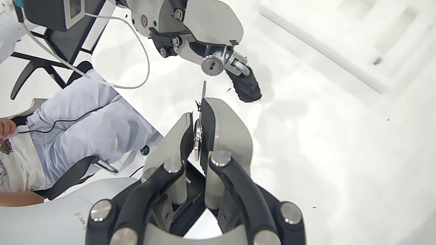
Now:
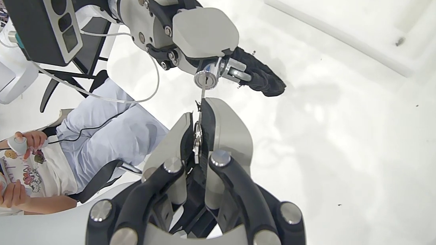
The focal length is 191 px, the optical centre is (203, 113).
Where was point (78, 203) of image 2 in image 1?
[45, 200]
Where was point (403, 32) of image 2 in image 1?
[381, 53]
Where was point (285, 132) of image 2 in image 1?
[269, 136]
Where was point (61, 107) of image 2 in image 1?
[34, 96]
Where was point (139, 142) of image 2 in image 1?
[118, 139]
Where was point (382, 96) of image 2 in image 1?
[358, 109]
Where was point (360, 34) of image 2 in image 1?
[343, 50]
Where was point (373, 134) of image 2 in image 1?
[348, 143]
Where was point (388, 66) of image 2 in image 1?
[366, 82]
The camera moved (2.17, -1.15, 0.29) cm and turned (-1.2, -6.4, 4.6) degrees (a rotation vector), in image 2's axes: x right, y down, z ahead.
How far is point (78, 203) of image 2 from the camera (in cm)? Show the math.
In image 1: (45, 200)
Lens distortion: too large to triangulate
Estimated depth ≈ 75.1 cm
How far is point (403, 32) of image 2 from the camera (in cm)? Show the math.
In image 1: (381, 53)
Lens distortion: too large to triangulate
Estimated depth ≈ 27.4 cm
